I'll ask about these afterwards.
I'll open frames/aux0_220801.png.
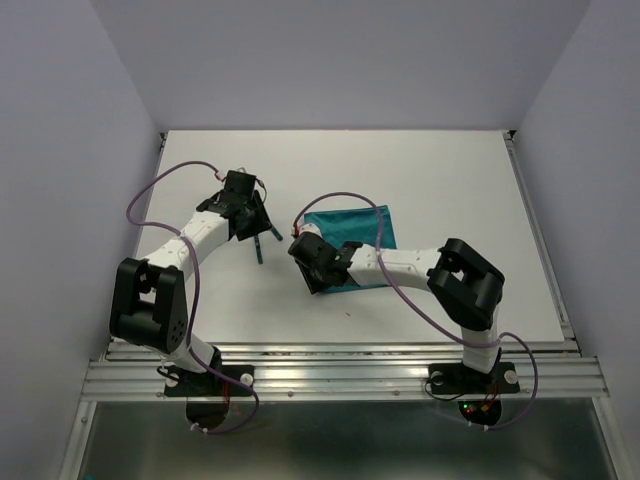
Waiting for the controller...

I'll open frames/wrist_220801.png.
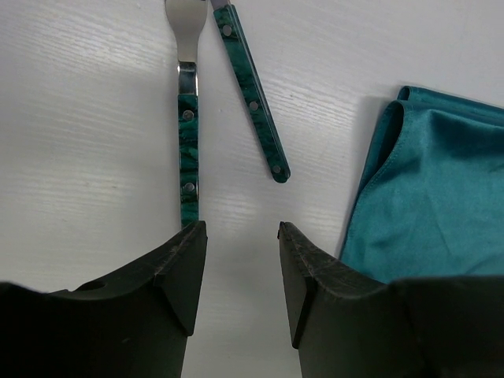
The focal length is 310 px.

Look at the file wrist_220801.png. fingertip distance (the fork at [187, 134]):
7.6 centimetres.
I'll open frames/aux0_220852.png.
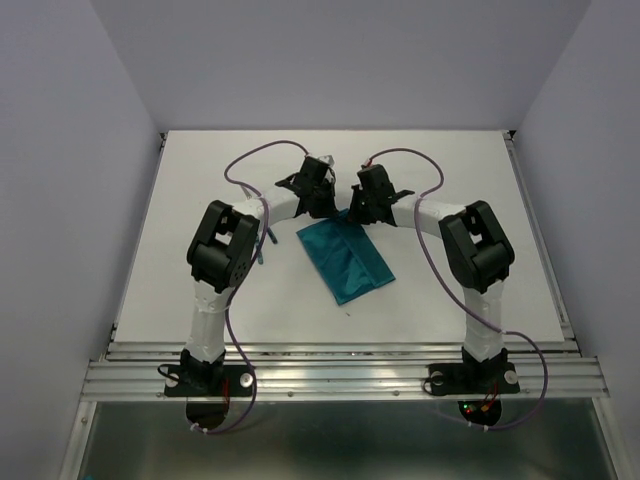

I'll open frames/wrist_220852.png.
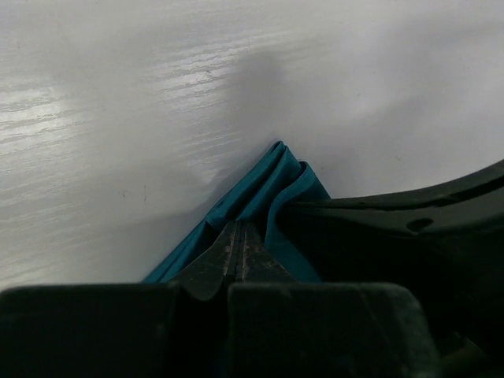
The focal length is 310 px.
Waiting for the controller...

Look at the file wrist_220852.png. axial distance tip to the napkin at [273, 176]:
2.6 centimetres.
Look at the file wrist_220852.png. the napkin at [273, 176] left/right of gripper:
Right.
